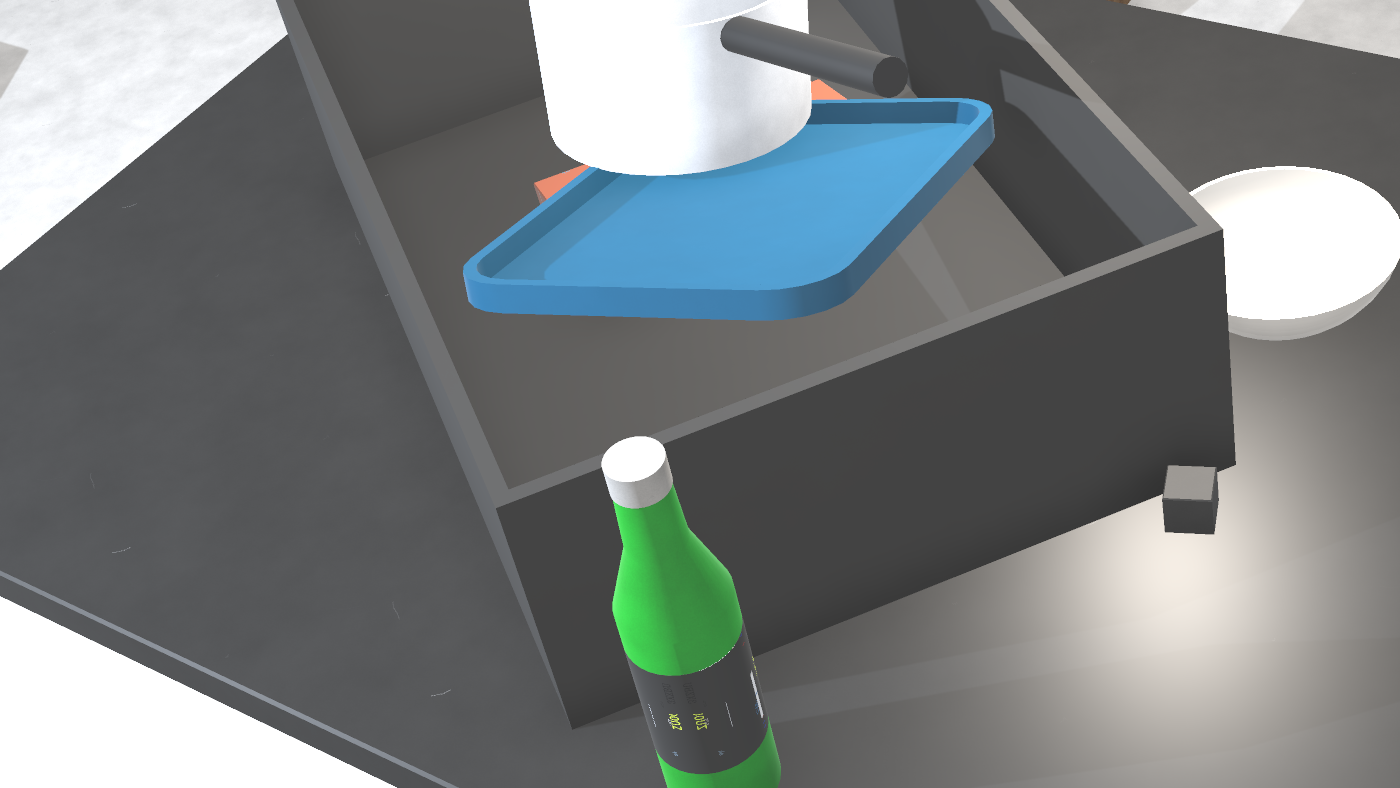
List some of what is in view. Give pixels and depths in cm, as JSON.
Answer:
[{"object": "pot", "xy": [688, 79], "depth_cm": 137.9}, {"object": "bowl", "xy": [1300, 248], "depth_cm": 144.0}]

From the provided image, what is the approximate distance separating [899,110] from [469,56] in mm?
374

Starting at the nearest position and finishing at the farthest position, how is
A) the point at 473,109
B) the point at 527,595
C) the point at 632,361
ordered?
the point at 527,595 < the point at 632,361 < the point at 473,109

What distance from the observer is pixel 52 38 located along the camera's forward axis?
3.394m

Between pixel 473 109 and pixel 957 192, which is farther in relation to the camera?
pixel 473 109

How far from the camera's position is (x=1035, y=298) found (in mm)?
1202

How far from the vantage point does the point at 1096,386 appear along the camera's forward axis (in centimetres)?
125.1

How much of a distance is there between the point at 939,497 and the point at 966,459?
0.027m

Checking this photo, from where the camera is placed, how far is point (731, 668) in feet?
3.748

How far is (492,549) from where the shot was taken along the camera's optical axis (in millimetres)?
1388

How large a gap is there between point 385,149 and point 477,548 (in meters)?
0.431

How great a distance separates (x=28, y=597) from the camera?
1.453 metres

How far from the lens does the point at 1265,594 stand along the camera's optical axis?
1.251m

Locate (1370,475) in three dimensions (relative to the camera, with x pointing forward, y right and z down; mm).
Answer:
(1300, 370, 45)

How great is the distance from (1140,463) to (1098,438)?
38mm

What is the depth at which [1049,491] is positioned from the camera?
1.287m

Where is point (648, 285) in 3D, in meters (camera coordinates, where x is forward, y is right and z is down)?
(1.230, -0.027, -0.057)

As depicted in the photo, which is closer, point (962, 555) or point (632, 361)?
point (962, 555)
